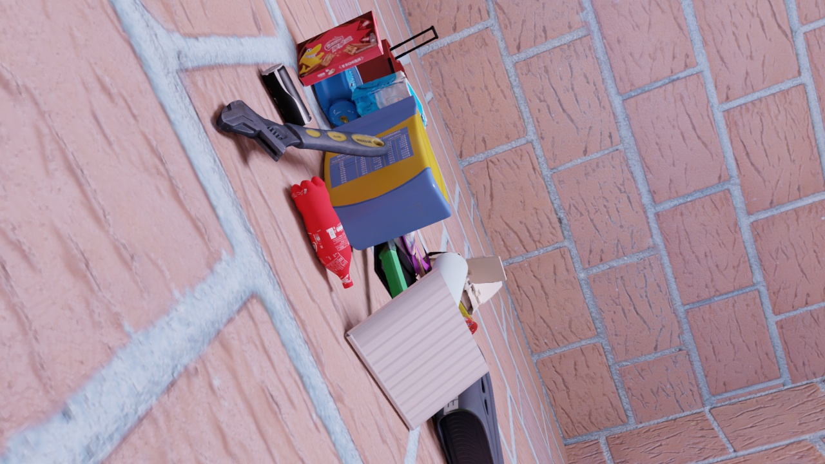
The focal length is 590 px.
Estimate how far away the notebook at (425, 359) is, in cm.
79.2
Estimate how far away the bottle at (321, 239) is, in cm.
71.9
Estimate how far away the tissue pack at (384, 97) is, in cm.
96.8
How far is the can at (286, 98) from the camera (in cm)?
76.4
